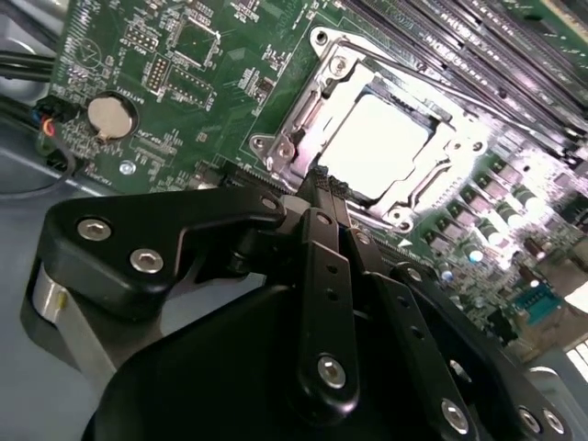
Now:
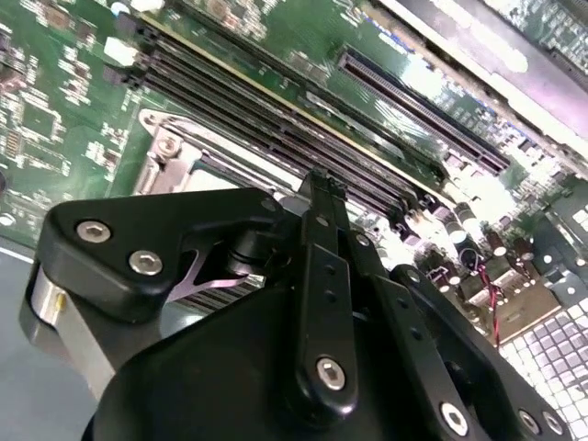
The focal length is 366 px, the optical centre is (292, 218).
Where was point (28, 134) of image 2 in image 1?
[179, 60]
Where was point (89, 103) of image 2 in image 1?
[257, 20]
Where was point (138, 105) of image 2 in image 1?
[310, 22]
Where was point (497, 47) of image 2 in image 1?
out of view
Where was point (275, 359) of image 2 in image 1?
on the gripper
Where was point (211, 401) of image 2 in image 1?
on the gripper
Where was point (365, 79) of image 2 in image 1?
out of view
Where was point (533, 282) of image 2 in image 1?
out of view
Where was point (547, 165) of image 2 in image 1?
out of view
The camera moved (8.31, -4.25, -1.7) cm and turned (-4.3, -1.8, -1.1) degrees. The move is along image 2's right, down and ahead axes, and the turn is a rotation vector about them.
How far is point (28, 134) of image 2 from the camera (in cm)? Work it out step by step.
Same point in image 1: (179, 60)
Lens distortion: small
Without the rotation = (179, 60) rotated by (4.3, 1.8, 1.1) degrees = (191, 26)
Shift in x = 191 - 28 = 163 px
Pixels from centre = 191 - 292 = -101 px
Depth = (focal length · move right - pixels from centre · move ahead) / shift = (366 · 8.31 - (-101) · (-1.7)) / 163 = (3041.46 - 171.7) / 163 = 2869.76 / 163 = 17.6 cm
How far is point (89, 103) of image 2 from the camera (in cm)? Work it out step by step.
Same point in image 1: (257, 20)
Lens distortion: small
Without the rotation = (257, 20) rotated by (4.3, 1.8, 1.1) degrees = (271, -17)
Shift in x = 271 - 89 = 182 px
Pixels from centre = 271 - 292 = -21 px
Depth = (focal length · move right - pixels from centre · move ahead) / shift = (366 · 8.31 - (-21) · (-1.7)) / 182 = (3041.46 - 35.7) / 182 = 3005.76 / 182 = 16.5 cm
